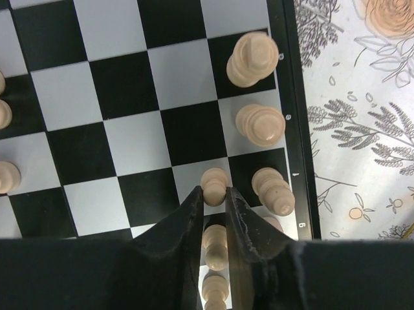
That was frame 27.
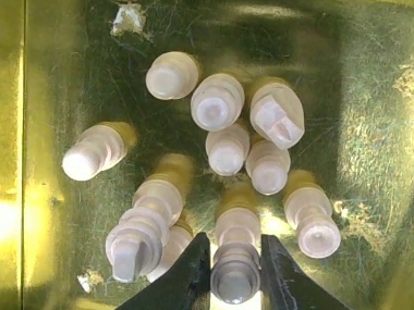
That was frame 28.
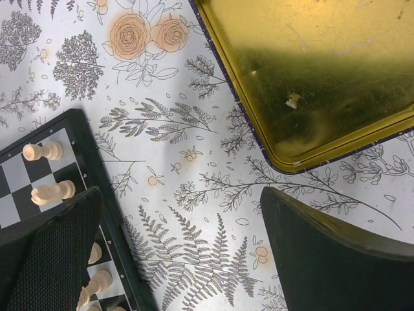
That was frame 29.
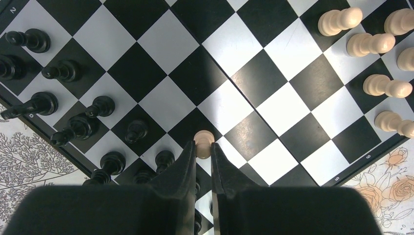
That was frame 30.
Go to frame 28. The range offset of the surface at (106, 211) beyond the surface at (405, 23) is 2.7 cm.
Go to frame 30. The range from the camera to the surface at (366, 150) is 17.7 cm.
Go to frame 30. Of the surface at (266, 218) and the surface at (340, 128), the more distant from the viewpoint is the surface at (340, 128).
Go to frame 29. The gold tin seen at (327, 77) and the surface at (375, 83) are 2.8 cm apart.
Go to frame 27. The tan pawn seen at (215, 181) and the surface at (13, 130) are 11.4 cm apart.
